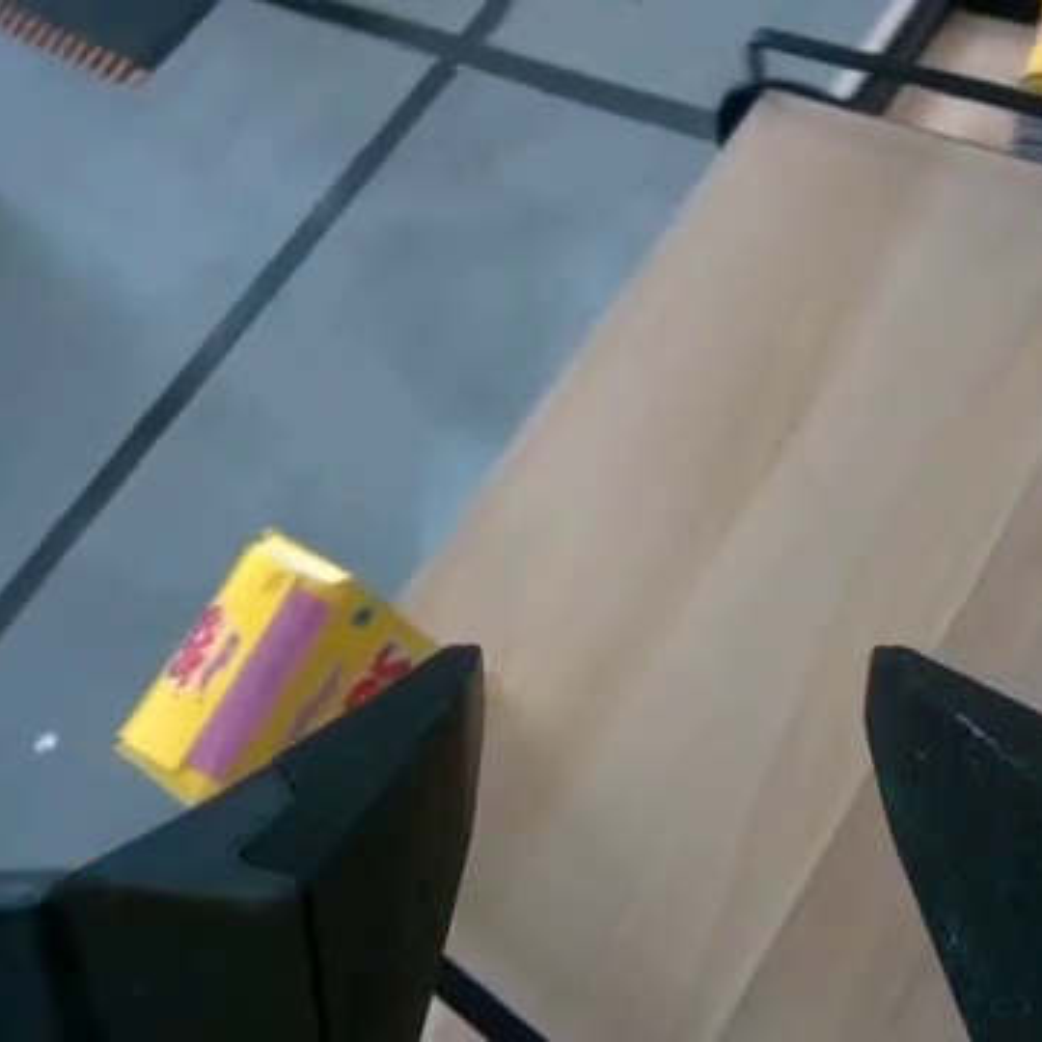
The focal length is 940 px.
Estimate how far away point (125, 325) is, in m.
1.994
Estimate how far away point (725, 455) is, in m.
0.383
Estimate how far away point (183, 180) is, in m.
2.139
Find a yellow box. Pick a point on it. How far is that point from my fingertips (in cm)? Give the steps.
Where the fingertips would meet: pixel (689, 692), depth ≈ 11.0 cm
Yellow box: pixel (296, 646), depth ≈ 25.4 cm
Forward = object depth - fingertip depth = 25.4 - 11.0 = 14.4 cm
Right of the fingertips ≈ -9.3 cm
Down from the fingertips ≈ 1.3 cm
Straight-line distance = √(forward² + right² + down²) = √(14.4² + (-9.3)² + 1.3²) = 17.2 cm
